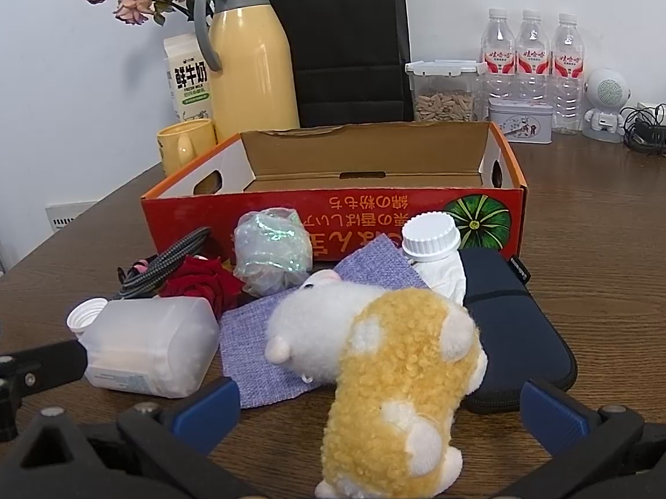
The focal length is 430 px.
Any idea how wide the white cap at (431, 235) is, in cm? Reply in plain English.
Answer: I'd put it at 3.8 centimeters.
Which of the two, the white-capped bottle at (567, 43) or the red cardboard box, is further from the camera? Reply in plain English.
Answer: The more distant is the white-capped bottle.
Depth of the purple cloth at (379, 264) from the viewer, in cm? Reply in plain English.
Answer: Estimated at 29.1 centimeters.
